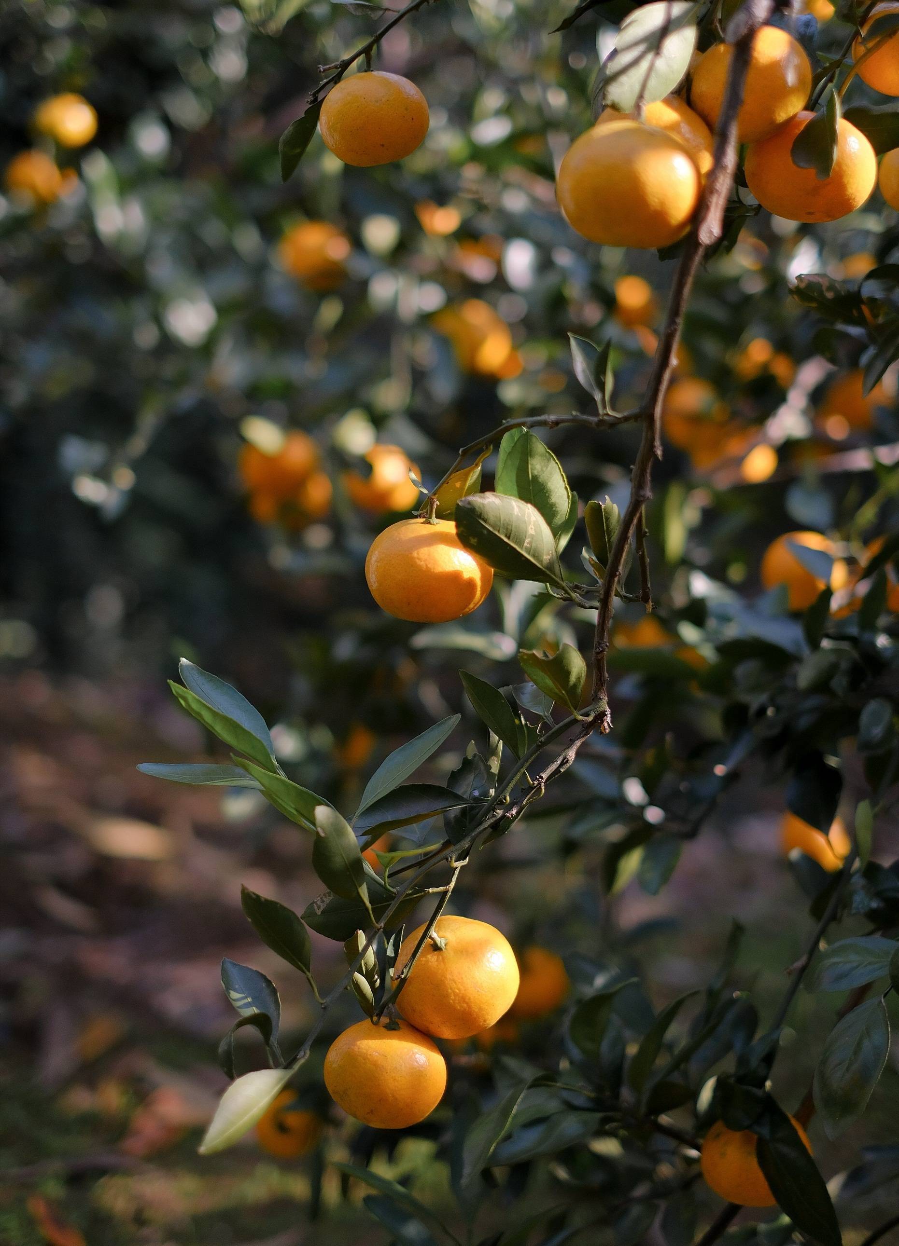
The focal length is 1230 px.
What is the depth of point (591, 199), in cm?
48.2
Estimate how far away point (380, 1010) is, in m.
0.579
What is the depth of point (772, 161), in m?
0.568
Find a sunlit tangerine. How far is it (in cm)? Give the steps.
Position in the image: (628, 186)
Edges: (559, 174), (698, 196)
Span in pixels = sqrt((698 - 559)^2 + (196 - 174)^2) = 141 px
Real span: about 5.5 cm
Depth = focal length * real span / span in pixels = 1230 * 5.5 / 141 = 48.0 cm
